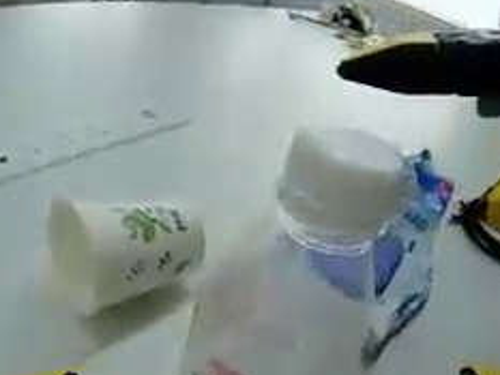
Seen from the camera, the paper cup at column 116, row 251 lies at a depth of 23 cm.
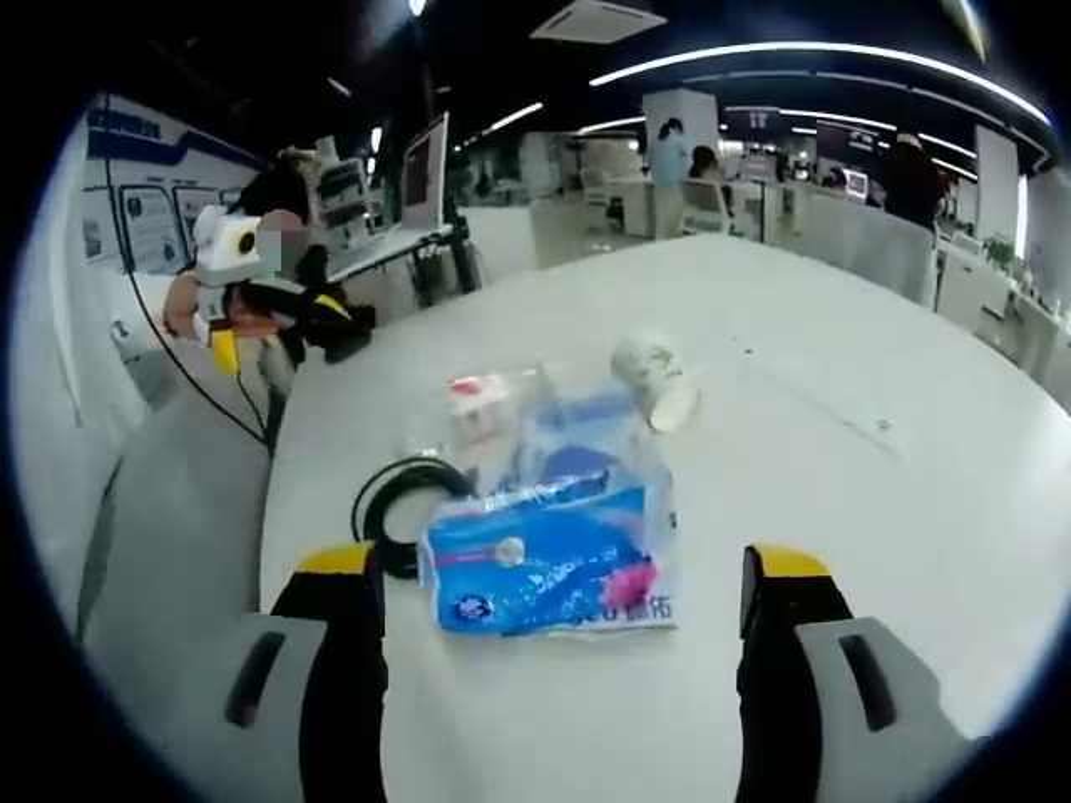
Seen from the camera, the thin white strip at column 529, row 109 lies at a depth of 385 cm.
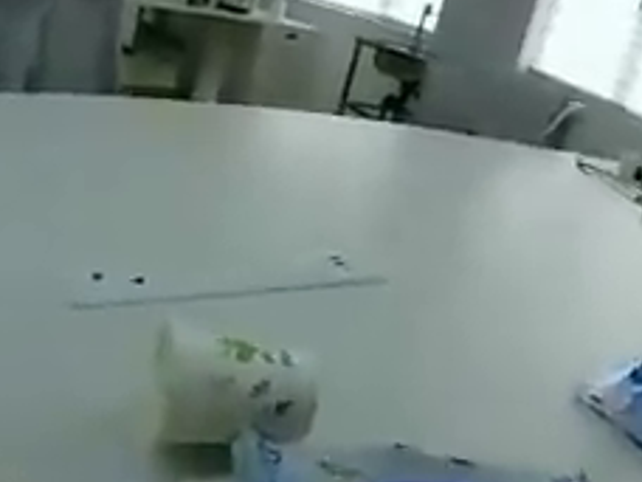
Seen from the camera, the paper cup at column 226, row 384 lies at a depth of 28 cm.
